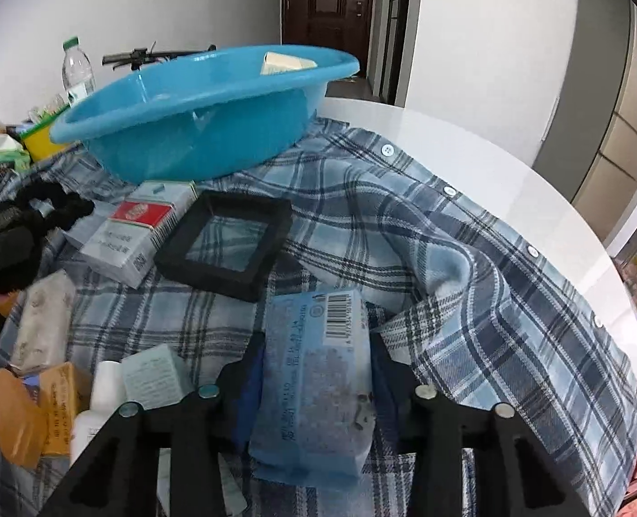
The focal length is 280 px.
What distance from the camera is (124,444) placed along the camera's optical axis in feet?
0.154

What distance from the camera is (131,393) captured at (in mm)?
89

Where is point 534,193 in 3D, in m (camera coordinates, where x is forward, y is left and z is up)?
(0.274, -0.282, 0.088)

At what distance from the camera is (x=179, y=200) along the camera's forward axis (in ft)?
0.579

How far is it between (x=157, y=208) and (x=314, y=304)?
13.5 cm

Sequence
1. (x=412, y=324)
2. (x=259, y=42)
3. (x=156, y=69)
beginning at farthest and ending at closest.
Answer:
(x=259, y=42) → (x=156, y=69) → (x=412, y=324)

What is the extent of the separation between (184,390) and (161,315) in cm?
6.2

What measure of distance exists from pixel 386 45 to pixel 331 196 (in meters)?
3.067

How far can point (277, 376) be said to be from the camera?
0.317 feet

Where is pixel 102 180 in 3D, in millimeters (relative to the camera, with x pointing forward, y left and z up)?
(247, 257, 97)

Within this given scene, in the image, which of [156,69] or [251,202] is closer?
[251,202]

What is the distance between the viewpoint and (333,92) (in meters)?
2.745

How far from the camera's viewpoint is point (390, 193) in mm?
165

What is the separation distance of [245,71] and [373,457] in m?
0.471

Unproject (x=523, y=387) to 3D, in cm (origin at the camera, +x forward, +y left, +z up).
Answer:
(11.6, -12.1, -7.4)

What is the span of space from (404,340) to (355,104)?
0.409 m

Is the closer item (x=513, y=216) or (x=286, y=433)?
(x=286, y=433)

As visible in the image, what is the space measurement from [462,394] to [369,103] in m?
0.446

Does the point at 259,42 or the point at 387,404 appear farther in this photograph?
the point at 259,42

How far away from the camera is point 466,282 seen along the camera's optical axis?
0.112 meters

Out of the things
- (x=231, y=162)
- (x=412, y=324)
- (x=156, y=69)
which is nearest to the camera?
(x=412, y=324)

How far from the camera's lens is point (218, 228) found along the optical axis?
0.591ft

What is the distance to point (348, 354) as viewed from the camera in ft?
0.319
